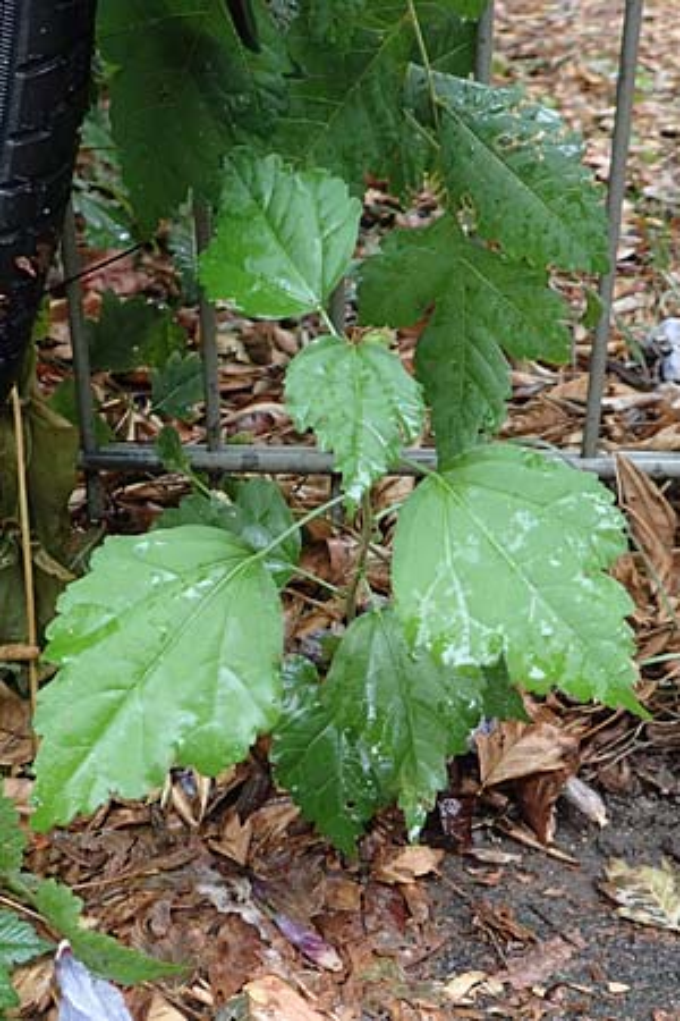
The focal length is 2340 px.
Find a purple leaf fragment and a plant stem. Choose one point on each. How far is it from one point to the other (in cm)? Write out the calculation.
Purple leaf fragment: pixel (309, 942), depth: about 110.1 cm
Plant stem: pixel (26, 545), depth: about 118.9 cm
Offset across the image: about 23.5 cm
Depth offset = 118.9 - 110.1 = 8.8 cm
Straight-line distance = sqrt(offset across the image^2 + depth offset^2) = sqrt(23.5^2 + 8.8^2) = 25.1 cm
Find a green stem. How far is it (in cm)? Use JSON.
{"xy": [361, 554], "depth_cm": 107.6}
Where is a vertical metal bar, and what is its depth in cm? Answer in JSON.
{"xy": [80, 361], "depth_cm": 128.5}
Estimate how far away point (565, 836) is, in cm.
118.6
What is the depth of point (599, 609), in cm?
94.7
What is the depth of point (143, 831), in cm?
116.7
